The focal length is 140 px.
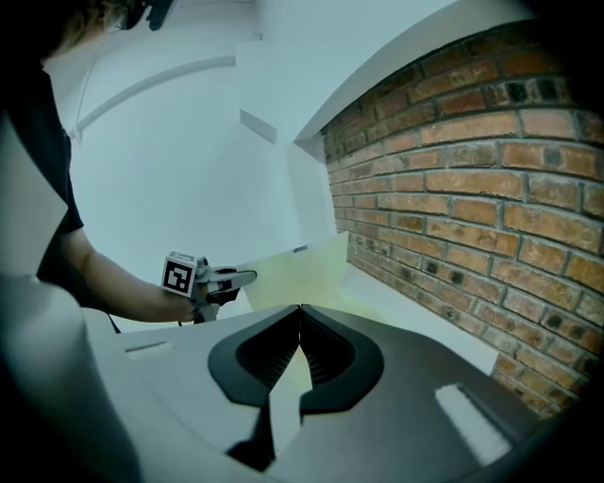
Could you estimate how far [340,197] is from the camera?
670 millimetres

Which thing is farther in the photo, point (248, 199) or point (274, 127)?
point (248, 199)

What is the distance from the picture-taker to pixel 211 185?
2.170ft

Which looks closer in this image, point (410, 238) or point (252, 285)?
point (252, 285)

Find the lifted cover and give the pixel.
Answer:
(303, 268)

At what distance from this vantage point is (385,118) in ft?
1.037

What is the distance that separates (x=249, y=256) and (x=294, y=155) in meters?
0.612

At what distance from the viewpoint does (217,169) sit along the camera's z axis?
0.651 m

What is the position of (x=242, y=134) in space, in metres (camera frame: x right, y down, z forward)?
(-0.341, -0.564, 0.645)

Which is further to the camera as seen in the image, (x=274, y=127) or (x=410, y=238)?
(x=274, y=127)

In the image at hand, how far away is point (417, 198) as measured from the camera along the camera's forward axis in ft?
1.069

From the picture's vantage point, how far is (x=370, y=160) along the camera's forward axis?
43.6 centimetres

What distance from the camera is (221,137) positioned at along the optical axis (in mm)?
614

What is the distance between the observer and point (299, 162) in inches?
26.03

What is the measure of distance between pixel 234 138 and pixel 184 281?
773 mm

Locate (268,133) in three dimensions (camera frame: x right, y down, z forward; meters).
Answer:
(-0.188, -0.547, 0.642)

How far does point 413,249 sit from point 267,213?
70.8 centimetres

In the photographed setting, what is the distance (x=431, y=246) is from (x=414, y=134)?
0.306m
